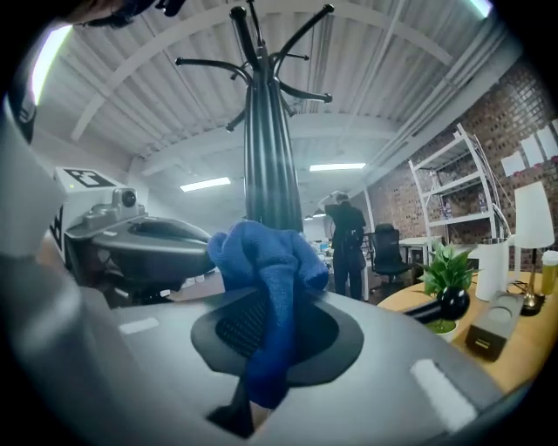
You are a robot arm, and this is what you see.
> Depth-wise, how much farther is pixel column 194, row 166 than pixel column 350, row 129 (m)? Answer in a sentence.
Pixel column 194, row 166 is 1.02 m farther back.
> Give me the depth of pixel column 304, row 193. Give it in m. Tell me briefly.
Around 4.60 m.
> What is the direct line distance between pixel column 388, row 243 and pixel column 304, row 193 (m)? Tell me briefly.
Roughly 3.18 m.
> Pixel column 388, row 243: less than 5 m from camera? (Y/N)
Y
